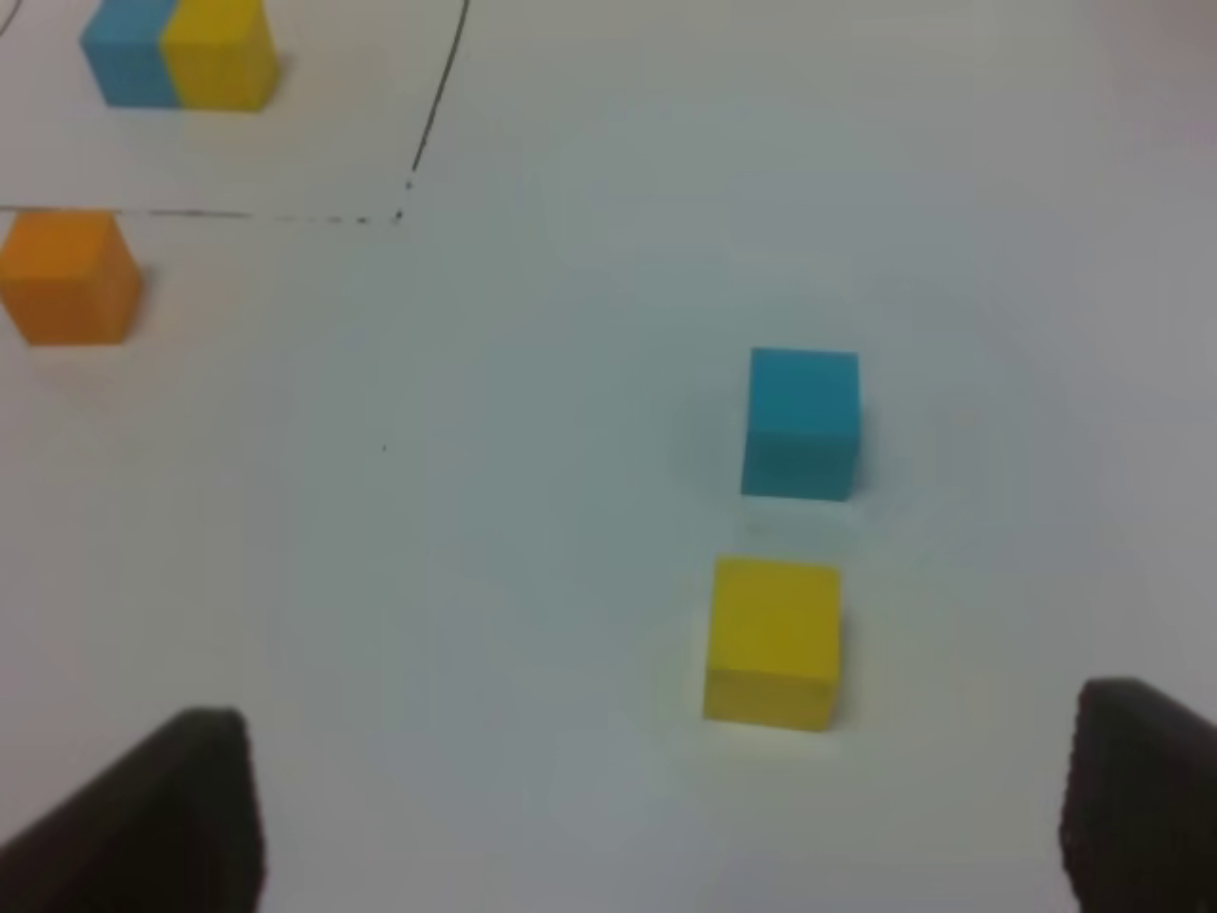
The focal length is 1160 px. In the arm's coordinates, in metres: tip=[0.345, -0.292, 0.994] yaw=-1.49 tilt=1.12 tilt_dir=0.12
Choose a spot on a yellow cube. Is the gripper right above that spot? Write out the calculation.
Yellow cube: at (774, 641)
Going straight down, the gripper lands: below the picture
Offset right in the picture ≈ 0.037 m
Offset up in the picture ≈ 0.133 m
Picture right, in the arm's axes = (cos(yaw), sin(yaw)) = (cos(-1.49), sin(-1.49)) = (0.081, -0.997)
Picture up, in the arm's axes = (-sin(yaw), cos(yaw)) = (0.997, 0.081)
Move = offset right × picture right + offset up × picture up = 0.037 × (0.081, -0.997) + 0.133 × (0.997, 0.081) = (0.136, -0.026) m
Target = tip + move = (0.345, -0.292) + (0.136, -0.026) = (0.481, -0.318) m
Length of the move = √(0.136² + (-0.026)²) = 0.138 m
Lined up (within 0.02 m)? 0.138 ≥ 0.02, so no
